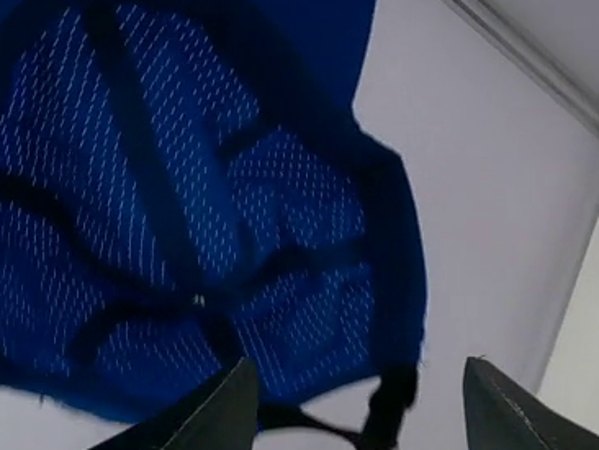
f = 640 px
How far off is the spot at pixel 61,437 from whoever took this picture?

approximately 561 millimeters

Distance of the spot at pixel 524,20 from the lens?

approximately 856 millimeters

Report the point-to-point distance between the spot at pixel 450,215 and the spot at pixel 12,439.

approximately 520 millimeters

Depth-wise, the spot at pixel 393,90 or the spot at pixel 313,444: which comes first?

the spot at pixel 313,444

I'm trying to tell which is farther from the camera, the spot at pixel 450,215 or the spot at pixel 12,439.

the spot at pixel 450,215

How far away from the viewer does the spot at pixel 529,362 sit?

approximately 764 millimeters

